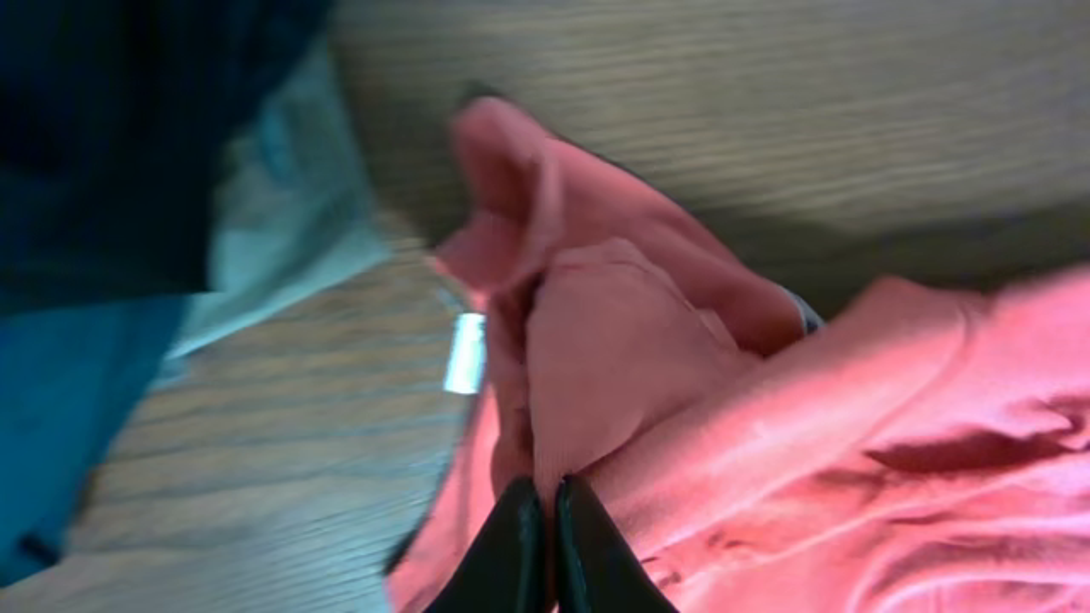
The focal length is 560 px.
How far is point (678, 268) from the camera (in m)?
0.224
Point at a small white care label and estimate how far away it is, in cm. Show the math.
Pixel: (467, 348)
Endpoints: (460, 394), (475, 313)
Apparent span = sqrt((475 - 460)^2 + (394 - 313)^2) = 82 px
Physical span ≈ 3.4 cm
Distance = focal length * physical span / apparent span = 560 * 3.4 / 82 = 23.2 cm
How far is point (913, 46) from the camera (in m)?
0.296
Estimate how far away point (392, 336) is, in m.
0.223
